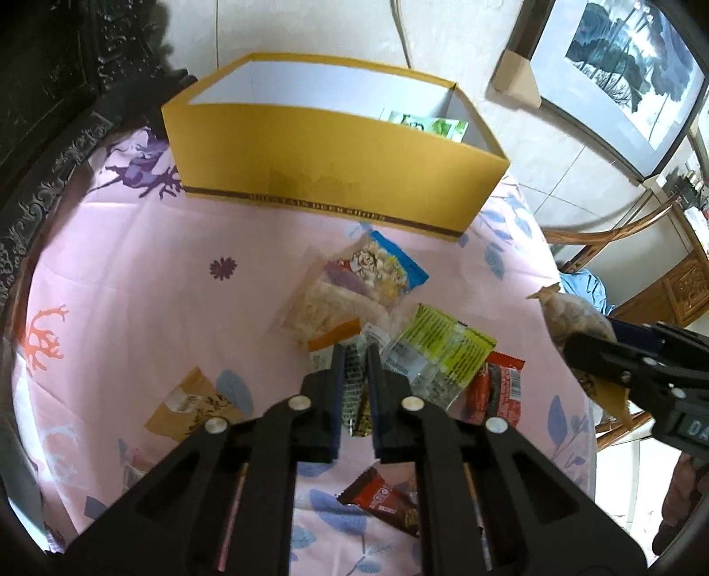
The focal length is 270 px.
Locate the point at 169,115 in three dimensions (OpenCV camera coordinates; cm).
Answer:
(-17.2, -15.5, 17.6)

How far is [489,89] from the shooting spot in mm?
361

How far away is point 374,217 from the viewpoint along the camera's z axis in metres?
0.280

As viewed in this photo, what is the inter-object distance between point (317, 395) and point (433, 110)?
431mm

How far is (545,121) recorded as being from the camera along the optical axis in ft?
1.293

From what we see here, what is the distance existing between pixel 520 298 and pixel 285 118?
0.988 feet

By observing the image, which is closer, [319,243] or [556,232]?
[319,243]

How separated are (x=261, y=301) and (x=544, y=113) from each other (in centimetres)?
61.8

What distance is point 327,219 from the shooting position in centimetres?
28.2

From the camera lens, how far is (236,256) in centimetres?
24.2

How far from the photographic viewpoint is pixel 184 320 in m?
0.202

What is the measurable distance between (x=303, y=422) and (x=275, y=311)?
0.157m

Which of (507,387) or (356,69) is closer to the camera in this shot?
(507,387)

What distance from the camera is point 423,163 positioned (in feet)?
0.699

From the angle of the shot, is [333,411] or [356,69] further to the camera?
[356,69]

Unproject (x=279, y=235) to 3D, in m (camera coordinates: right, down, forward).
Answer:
(-0.074, -0.046, 0.262)

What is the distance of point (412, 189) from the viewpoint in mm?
240
